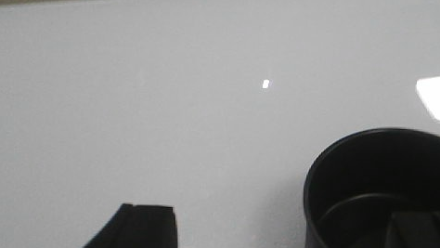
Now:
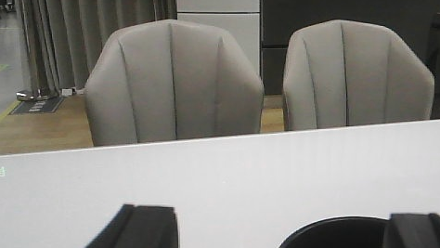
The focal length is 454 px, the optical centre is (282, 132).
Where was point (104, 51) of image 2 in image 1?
out of view
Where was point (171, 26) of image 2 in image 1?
out of view
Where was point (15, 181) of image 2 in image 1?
[31, 43]
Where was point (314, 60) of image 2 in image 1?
out of view
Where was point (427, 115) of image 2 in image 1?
out of view
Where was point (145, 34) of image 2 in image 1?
out of view
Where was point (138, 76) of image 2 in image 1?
out of view
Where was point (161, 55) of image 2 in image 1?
out of view
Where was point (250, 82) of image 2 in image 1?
out of view
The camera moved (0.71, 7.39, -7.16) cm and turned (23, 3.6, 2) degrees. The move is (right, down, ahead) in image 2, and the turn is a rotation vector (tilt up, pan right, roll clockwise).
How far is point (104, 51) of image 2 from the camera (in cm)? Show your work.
Match in image 1: out of view, so can't triangulate
Estimated depth ≈ 124.5 cm
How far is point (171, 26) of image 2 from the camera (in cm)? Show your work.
Match in image 1: out of view, so can't triangulate
Estimated depth ≈ 133.9 cm
